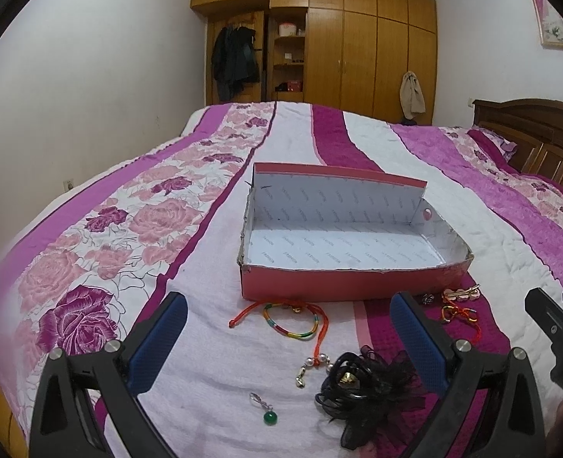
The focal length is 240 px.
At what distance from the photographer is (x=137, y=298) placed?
203 millimetres

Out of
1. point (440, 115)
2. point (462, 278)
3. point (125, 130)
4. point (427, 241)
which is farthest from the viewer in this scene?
point (440, 115)

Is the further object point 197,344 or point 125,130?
point 125,130

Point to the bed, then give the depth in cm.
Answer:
(367,163), 65.1 cm

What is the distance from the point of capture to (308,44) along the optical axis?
1956mm

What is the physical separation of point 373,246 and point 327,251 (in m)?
0.069

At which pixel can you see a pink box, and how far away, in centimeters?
(352, 288), 20.7 centimeters

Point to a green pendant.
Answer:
(269,415)

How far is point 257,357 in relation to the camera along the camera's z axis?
16.9cm

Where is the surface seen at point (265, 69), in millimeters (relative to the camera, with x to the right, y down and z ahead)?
(-216, -1998, 2504)

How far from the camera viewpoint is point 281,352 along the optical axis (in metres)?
0.174

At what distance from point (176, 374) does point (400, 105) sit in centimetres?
290.0

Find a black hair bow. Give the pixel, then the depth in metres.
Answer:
[371, 396], 0.117 metres

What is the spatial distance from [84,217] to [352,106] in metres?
2.607

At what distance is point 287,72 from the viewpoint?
2.491 m

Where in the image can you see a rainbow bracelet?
(290, 323)

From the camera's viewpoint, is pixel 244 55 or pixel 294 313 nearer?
pixel 294 313

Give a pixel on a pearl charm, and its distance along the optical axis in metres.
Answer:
[309, 362], 0.163 metres

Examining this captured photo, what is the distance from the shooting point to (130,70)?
4.342 feet

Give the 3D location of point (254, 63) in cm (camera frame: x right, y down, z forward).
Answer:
(-33.9, -199.7, 236.1)

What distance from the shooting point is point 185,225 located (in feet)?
1.058

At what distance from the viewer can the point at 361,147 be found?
874mm

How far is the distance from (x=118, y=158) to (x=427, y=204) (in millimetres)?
1999
